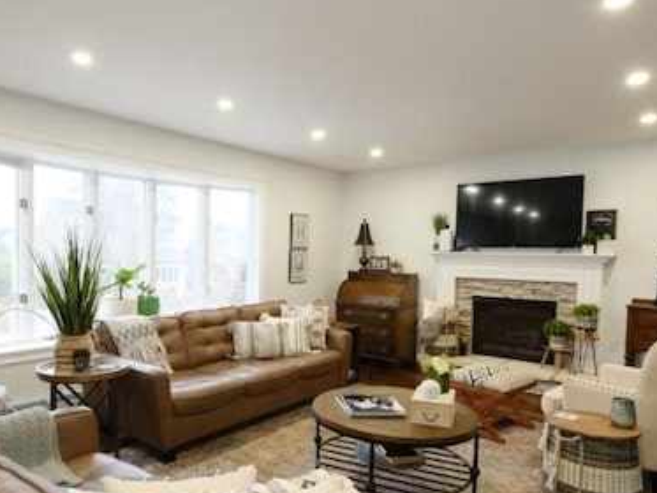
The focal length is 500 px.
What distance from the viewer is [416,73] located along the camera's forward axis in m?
3.30

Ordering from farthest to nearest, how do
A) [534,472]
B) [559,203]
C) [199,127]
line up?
[559,203], [199,127], [534,472]

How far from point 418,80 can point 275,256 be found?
9.97 ft

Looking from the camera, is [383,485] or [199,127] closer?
[383,485]

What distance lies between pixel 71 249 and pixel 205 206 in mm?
2655

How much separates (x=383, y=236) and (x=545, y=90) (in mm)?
3294

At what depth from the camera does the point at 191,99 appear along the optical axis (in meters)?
3.69

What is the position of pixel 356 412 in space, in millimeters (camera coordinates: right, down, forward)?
(150, 950, 2801)

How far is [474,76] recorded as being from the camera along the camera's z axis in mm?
3379

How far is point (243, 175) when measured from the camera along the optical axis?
548 centimetres

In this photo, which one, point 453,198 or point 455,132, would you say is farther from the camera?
point 453,198

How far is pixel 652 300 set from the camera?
5027 millimetres

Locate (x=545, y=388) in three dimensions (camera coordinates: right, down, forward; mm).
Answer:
(2088, 1400, 5046)

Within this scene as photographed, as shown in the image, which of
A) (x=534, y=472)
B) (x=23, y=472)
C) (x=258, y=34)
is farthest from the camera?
(x=534, y=472)

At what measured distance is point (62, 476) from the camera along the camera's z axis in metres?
1.81

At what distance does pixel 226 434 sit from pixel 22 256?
2151 mm

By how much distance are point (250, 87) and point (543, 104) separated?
2197 mm

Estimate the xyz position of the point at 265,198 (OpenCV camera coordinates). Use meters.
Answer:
(-0.76, -0.56, 5.78)

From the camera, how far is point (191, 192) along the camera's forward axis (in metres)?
5.24

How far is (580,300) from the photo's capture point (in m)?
5.32

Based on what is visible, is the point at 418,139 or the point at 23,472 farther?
the point at 418,139

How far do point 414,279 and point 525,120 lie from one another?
243cm

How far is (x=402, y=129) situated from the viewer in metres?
4.70
